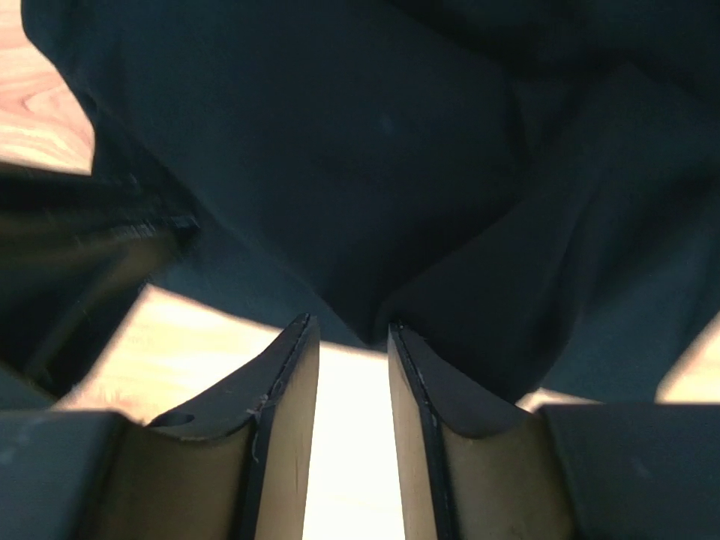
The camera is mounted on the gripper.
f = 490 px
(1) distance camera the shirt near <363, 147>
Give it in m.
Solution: 0.150m
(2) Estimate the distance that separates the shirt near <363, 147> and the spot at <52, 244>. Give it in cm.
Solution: 9.3cm
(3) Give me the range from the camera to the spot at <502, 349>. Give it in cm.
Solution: 14.6cm
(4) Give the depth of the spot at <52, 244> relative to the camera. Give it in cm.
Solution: 13.2cm
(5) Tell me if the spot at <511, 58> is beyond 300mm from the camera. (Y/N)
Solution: N
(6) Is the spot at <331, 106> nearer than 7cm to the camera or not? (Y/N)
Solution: N
